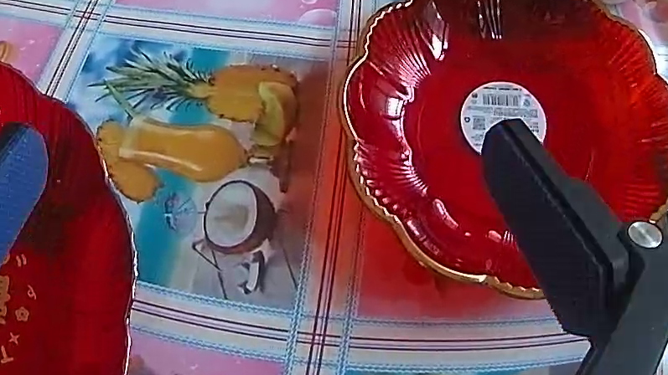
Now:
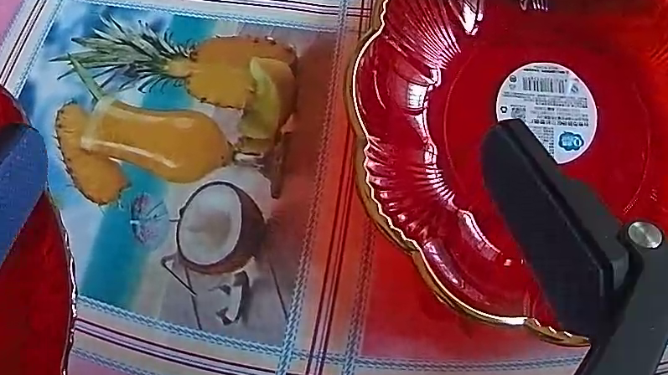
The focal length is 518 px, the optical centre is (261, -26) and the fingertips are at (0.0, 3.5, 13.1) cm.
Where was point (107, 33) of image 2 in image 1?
[137, 62]
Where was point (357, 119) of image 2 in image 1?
[347, 125]
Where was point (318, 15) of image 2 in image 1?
[314, 47]
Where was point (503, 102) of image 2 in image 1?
[466, 113]
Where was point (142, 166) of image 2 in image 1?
[172, 170]
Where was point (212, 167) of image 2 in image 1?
[231, 169]
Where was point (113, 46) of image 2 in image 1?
[143, 73]
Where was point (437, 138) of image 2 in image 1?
[412, 142]
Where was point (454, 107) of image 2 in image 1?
[426, 117]
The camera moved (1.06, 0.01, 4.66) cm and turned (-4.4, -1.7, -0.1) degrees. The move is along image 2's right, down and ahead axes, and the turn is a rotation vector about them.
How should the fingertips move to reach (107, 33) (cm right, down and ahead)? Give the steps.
Match in image 1: (137, 62)
Lens distortion: small
Without the rotation = (137, 62) rotated by (4.4, 1.7, 0.1) degrees = (154, 21)
Disparity in x = 154 - 107 = 47 px
Pixels from centre = 154 - 261 = -107 px
Depth = (focal length * move right - pixels from centre * move ahead) / disparity = (518 * 1.06 - (-107) * 4.66) / 47 = (549.08 - (-498.62)) / 47 = 1047.7 / 47 = 22.3 cm
Right of the camera: about -6.9 cm
Down from the camera: about 2.6 cm
Offset = (right, down, depth) - fingertips = (-6.9, 2.6, 22.3) - (0.0, 3.5, 13.1) = (-6.9, -0.9, 9.2) cm
Would closing now pinch that exact spot? no
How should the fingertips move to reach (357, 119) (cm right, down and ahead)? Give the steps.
Match in image 1: (347, 125)
Lens distortion: small
Without the rotation = (347, 125) rotated by (4.4, 1.7, 0.1) degrees = (361, 84)
Disparity in y = 84 - 119 = -35 px
Pixels from centre = 84 - (-26) = 110 px
Depth = (focal length * move down - pixels from centre * move ahead) / disparity = (518 * 0.01 - 110 * 4.66) / (-35) = (5.18 - 512.6) / (-35) = -507.42 / (-35) = 14.5 cm
Right of the camera: about 2.8 cm
Down from the camera: about 4.2 cm
Offset = (right, down, depth) - fingertips = (2.8, 4.2, 14.5) - (0.0, 3.5, 13.1) = (2.8, 0.7, 1.4) cm
Would closing now pinch that exact spot? maybe
